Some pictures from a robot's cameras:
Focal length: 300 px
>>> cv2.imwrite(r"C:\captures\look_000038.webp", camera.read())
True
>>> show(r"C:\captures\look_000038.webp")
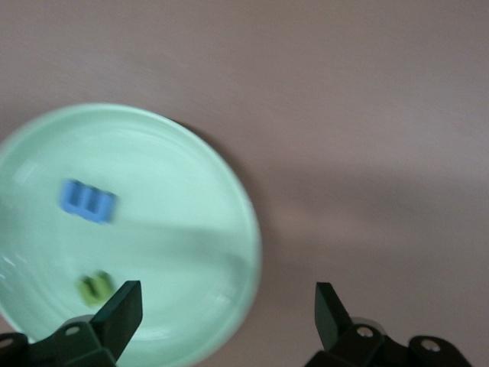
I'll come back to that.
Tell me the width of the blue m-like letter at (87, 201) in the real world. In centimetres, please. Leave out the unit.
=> 2.4
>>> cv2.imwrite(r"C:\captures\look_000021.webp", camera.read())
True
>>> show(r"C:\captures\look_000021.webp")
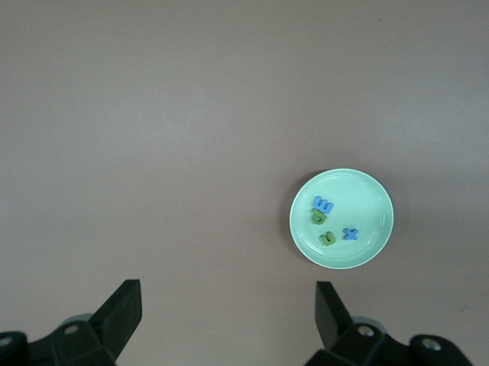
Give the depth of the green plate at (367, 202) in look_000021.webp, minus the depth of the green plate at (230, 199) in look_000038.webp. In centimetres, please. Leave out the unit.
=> 37.8
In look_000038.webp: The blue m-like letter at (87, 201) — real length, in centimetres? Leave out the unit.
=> 3.9
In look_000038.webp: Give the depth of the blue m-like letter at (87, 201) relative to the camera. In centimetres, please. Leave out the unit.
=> 21.4
